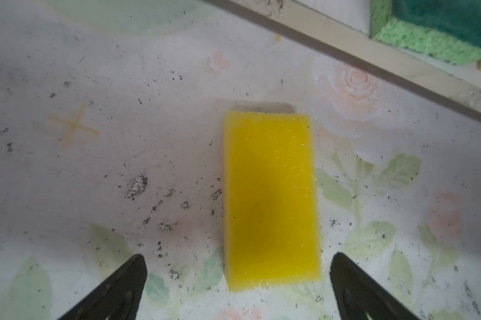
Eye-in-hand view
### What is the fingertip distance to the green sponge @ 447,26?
From the fingertips, the distance to the green sponge @ 447,26 comes to 15.8 cm.

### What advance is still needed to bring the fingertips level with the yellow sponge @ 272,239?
In the gripper's forward direction, the gap from the tips to the yellow sponge @ 272,239 measures 3.2 cm.

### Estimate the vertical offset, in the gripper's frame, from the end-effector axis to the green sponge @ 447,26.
The TCP, moving up or down in the gripper frame to center on the green sponge @ 447,26, needs to go 10.0 cm up.

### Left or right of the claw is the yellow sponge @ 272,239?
The yellow sponge @ 272,239 lies to the gripper's right.

